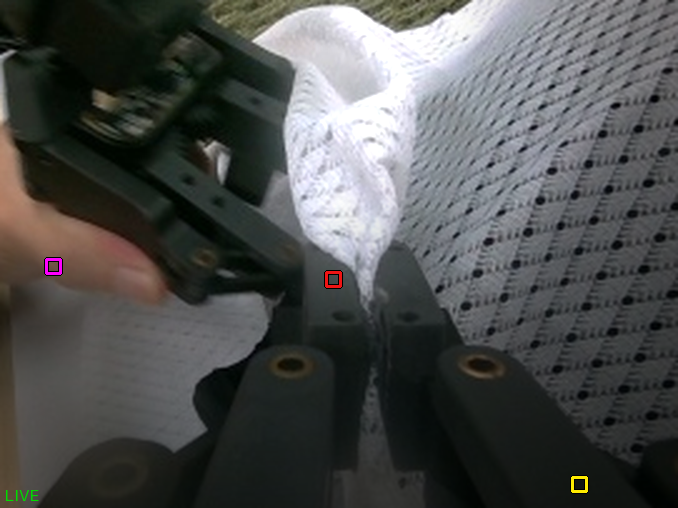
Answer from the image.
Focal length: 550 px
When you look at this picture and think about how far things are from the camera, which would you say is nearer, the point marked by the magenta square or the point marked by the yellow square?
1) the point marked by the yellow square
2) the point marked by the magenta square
1) the point marked by the yellow square
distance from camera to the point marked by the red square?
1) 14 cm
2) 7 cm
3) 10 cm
3) 10 cm
